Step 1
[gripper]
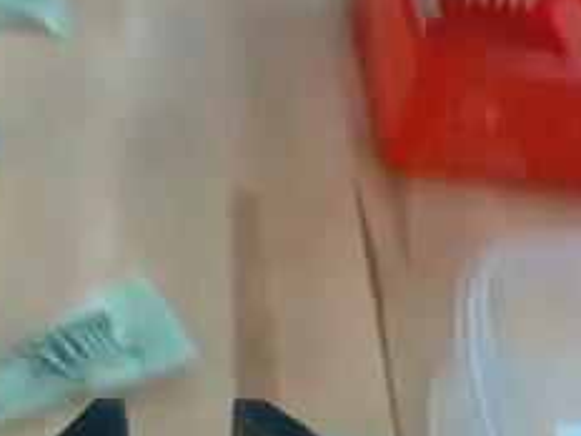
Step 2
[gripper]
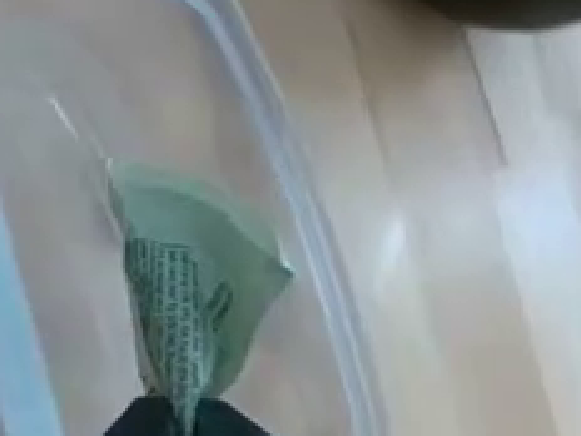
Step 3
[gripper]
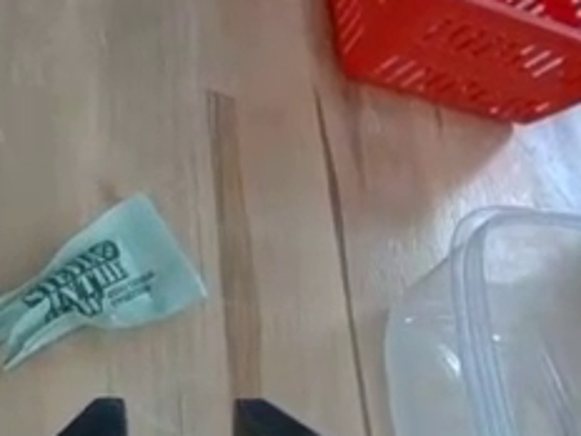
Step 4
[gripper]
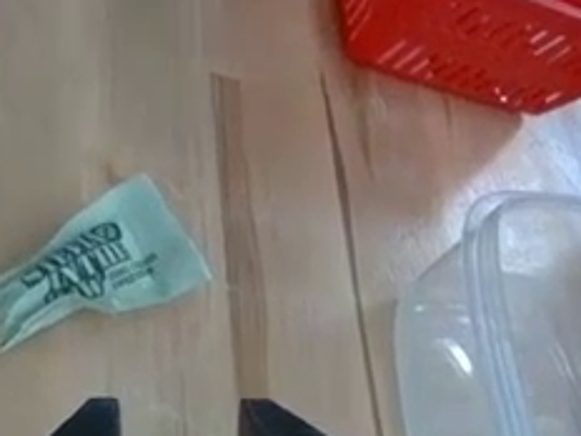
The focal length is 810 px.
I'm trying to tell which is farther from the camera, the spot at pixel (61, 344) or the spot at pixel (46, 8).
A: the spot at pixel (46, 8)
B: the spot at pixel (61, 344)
A
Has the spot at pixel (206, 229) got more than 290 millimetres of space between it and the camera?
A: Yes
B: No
B
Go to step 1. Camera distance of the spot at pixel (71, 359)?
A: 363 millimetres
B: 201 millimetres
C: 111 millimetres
B
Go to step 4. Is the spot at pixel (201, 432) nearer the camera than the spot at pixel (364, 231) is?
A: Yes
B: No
A
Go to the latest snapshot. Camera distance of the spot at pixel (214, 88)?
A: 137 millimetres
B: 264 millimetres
B
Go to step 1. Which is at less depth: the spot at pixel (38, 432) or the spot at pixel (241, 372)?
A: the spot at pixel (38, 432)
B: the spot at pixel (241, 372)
A
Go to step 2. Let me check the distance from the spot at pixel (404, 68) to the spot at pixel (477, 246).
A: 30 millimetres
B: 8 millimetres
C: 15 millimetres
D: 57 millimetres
D
